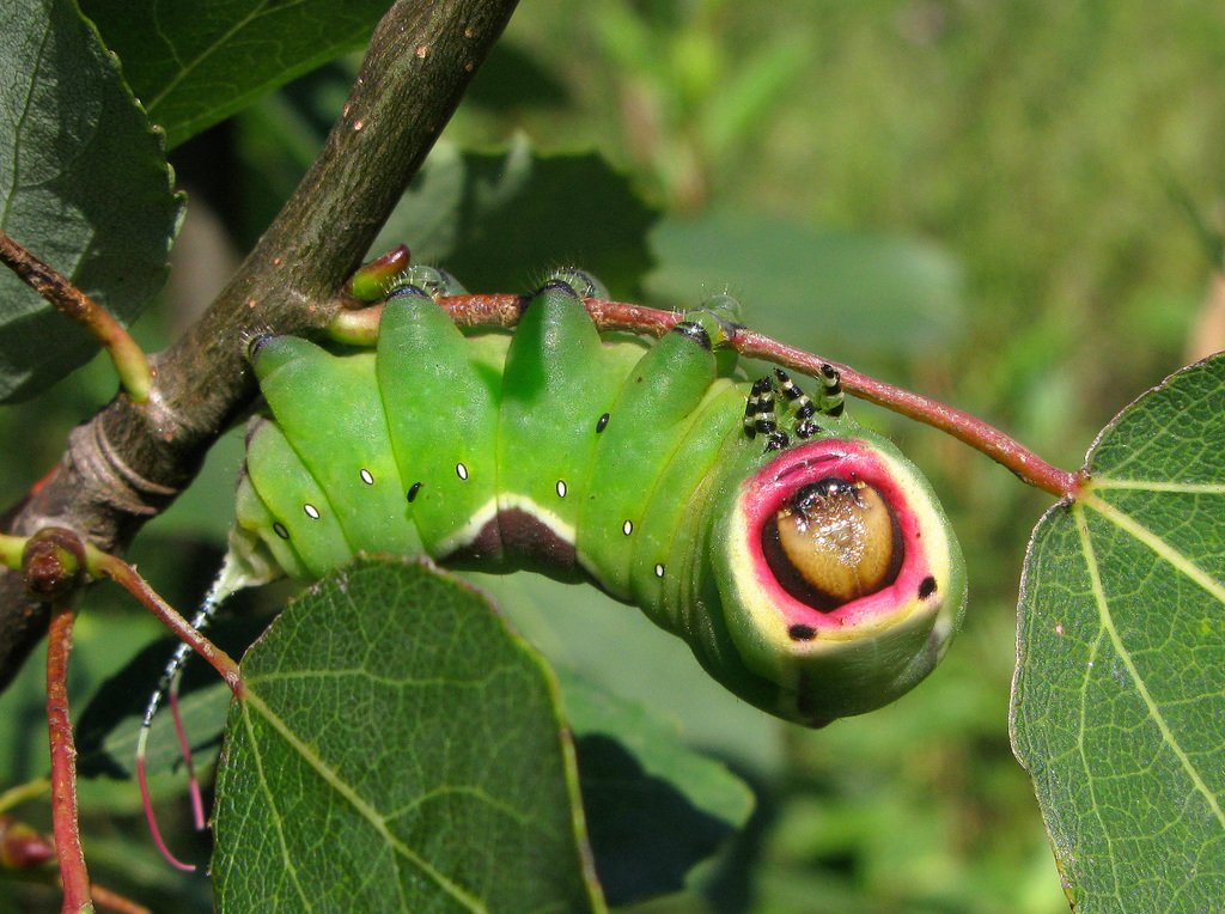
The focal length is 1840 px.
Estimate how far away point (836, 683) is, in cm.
9.0
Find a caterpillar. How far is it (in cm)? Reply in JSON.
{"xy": [614, 488], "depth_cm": 9.8}
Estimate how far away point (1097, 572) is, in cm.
8.6
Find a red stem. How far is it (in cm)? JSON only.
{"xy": [754, 349], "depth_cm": 9.1}
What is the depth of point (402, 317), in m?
0.093
